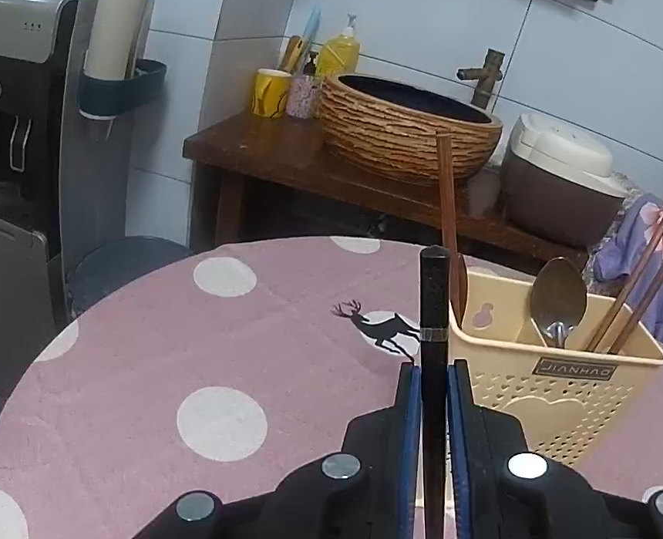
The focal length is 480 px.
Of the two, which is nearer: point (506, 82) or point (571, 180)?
point (571, 180)

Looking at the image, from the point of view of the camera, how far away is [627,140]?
1076mm

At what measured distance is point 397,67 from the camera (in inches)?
44.80

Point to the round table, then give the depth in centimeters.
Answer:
[218, 354], 39.8 centimeters

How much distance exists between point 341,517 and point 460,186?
36.71 inches

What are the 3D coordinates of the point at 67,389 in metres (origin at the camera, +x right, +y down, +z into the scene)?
(-0.212, 0.092, 0.322)

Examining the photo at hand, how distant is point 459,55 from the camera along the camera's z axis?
1.088 m

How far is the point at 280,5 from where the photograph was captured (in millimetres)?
1040

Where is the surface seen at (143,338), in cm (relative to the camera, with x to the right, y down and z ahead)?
(-16.9, 6.0, 39.3)

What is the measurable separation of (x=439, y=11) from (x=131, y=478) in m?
1.169

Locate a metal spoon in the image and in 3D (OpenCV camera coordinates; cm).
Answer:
(556,295), at (13.8, 1.7, 26.8)

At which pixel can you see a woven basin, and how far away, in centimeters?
(410,126), 78.4 centimeters

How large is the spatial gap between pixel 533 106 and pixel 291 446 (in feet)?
3.612

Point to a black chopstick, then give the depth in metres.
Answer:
[433,322], 0.110 metres

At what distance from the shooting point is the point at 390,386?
0.405 m

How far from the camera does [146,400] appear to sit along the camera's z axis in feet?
1.101

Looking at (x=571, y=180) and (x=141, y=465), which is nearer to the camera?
(x=141, y=465)

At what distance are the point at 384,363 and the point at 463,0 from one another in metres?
1.001

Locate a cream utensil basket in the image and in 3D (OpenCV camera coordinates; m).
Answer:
(556, 385), at (0.121, 0.065, 0.234)

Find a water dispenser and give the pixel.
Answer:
(24,139)

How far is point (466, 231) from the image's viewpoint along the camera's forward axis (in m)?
0.812

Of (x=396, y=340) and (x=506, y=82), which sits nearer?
(x=396, y=340)

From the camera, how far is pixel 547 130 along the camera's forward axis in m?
0.724
